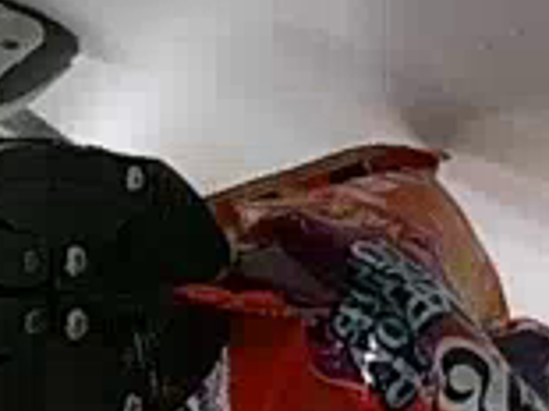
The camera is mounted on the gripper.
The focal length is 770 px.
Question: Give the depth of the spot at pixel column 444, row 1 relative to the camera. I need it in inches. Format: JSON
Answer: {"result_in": 8.1}

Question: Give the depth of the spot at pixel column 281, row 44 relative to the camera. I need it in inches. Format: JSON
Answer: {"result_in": 11.1}

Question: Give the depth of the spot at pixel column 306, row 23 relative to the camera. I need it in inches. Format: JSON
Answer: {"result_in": 10.2}

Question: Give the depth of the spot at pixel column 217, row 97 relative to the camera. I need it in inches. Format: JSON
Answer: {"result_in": 14.7}

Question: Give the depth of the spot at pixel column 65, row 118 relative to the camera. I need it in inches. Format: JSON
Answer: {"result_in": 24.0}

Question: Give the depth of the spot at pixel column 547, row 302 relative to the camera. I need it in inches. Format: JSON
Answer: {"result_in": 16.6}

